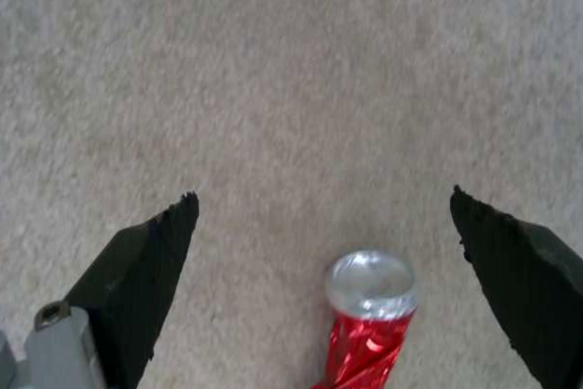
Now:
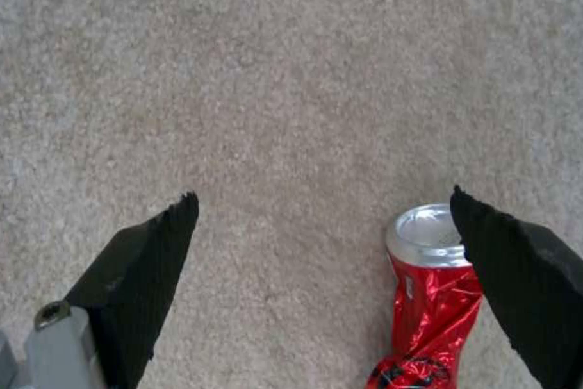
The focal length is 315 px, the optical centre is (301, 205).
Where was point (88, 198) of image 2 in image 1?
[50, 209]
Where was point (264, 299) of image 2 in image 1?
[210, 319]
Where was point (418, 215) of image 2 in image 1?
[354, 261]
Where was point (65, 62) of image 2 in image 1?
[37, 84]
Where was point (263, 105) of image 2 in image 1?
[222, 145]
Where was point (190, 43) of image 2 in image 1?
[157, 82]
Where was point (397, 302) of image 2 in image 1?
[333, 335]
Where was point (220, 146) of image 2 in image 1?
[178, 177]
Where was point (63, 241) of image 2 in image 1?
[21, 246]
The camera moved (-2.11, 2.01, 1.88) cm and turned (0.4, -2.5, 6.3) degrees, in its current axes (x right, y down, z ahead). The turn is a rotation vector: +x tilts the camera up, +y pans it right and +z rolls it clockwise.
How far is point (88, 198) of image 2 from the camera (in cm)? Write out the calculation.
Match in image 1: (50, 209)
Lens distortion: small
With the camera's turn undone = (50, 209) rotated by (-0.4, 2.5, -6.3) degrees = (74, 237)
Shift in y = 237 - 198 = 39 px
Pixels from centre = 237 - 205 = 32 px
Depth = (focal length * move down - pixels from centre * move ahead) / shift = (315 * 2.01 - 32 * 1.88) / 39 = (633.15 - 60.16) / 39 = 572.99 / 39 = 14.7 cm
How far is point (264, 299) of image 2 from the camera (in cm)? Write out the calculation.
Match in image 1: (210, 319)
Lens distortion: small, but non-square pixels can throw off triangulation
Depth by eye ≈ 18.1 cm
